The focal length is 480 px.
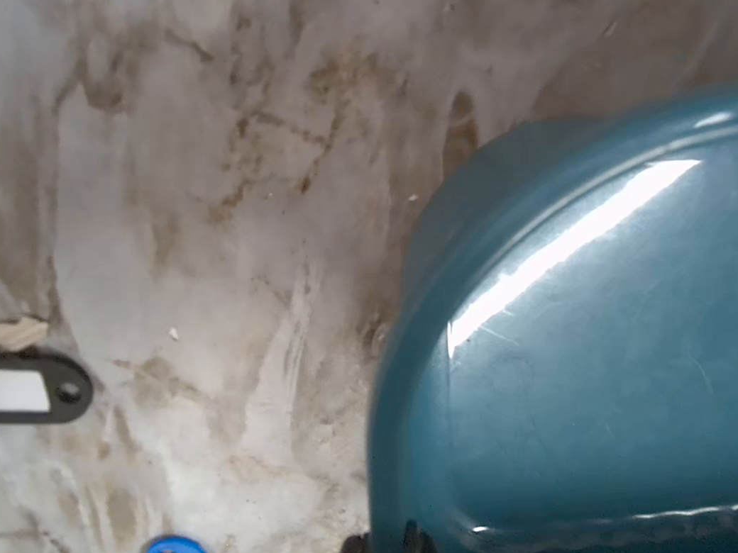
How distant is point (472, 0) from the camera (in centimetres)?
10.4

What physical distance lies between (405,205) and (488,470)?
0.291 feet

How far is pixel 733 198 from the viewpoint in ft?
0.385

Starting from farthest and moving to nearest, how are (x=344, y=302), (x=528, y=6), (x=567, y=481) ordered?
1. (x=567, y=481)
2. (x=344, y=302)
3. (x=528, y=6)

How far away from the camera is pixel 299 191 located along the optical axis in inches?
4.76

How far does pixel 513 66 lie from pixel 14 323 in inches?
5.62

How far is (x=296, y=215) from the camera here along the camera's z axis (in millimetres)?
123

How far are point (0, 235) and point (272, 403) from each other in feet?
0.265

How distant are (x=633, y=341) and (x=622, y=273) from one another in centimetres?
2.3

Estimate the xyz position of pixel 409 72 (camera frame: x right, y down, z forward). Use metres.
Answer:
(0.010, -0.043, 0.110)

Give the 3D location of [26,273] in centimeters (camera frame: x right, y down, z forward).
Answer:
(-8.8, -0.1, 12.8)

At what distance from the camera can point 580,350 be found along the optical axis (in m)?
0.137

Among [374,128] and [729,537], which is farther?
[729,537]

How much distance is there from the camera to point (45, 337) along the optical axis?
136 mm

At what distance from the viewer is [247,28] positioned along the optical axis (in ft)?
0.350

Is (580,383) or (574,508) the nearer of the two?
(580,383)

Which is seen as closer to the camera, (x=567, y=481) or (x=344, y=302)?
(x=344, y=302)

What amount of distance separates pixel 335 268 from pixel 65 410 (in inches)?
3.49

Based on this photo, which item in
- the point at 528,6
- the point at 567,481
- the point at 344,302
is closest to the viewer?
the point at 528,6

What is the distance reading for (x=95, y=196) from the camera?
0.121 meters

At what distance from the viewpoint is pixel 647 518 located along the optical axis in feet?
0.558

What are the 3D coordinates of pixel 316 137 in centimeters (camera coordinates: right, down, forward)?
(-1.2, -3.1, 11.6)

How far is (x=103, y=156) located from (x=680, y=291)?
153mm
